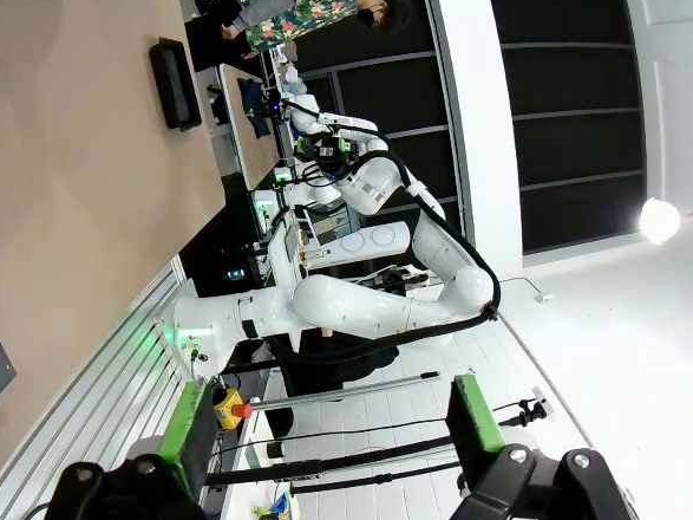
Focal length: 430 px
The Euclidean distance from the spot at column 557, row 351 to the tray at column 176, row 84 measures 3.7m.
The range from the camera to the tray at column 176, row 84 is 0.8m.
The estimated depth of the spot at column 326, row 415 from the camera is 3.5m.
The distance from the camera to the spot at column 538, row 241 is 5.1m.
